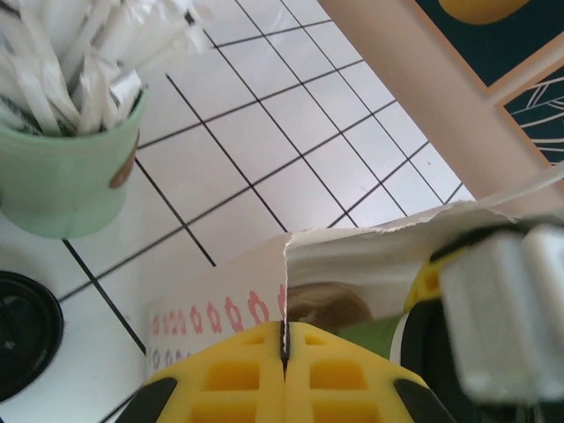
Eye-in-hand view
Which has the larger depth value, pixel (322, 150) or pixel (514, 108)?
pixel (514, 108)
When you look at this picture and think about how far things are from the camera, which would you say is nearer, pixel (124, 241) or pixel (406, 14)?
pixel (124, 241)
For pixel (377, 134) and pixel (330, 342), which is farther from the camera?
pixel (377, 134)
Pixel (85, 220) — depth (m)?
0.29 metres
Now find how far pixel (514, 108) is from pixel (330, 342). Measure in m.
0.69 metres
